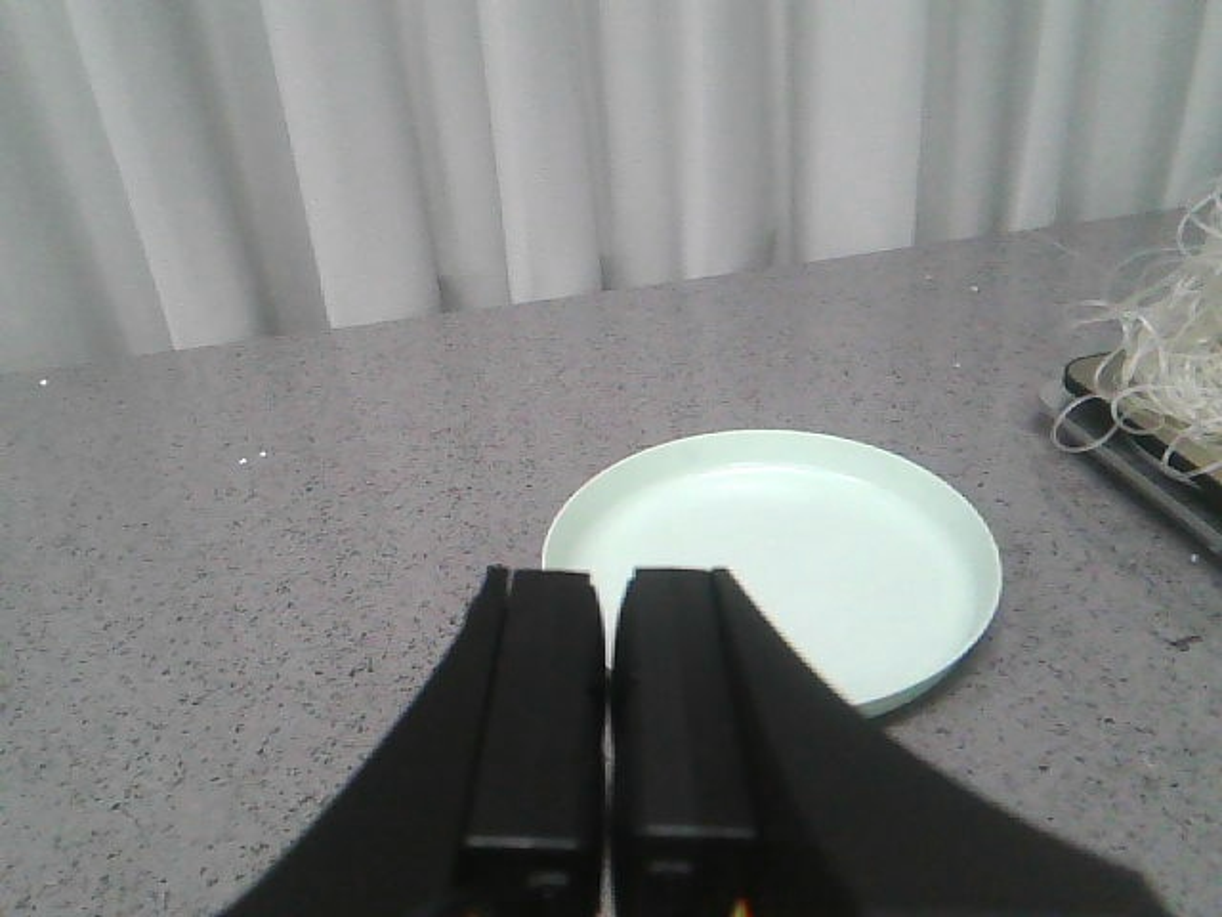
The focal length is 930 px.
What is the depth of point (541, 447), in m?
0.521
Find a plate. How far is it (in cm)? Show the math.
Position in the image: (860, 553)
Opposite edges: (561, 513), (996, 606)
Size in pixels = sqrt((996 - 561)**2 + (606 - 513)**2) = 445 px
Actual size ~ 18.4 cm
Distance = focal length * actual size / size in pixels = 930 * 18.4 / 445 = 38.5 cm
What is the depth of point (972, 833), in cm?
6.5
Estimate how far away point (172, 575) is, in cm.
44.5
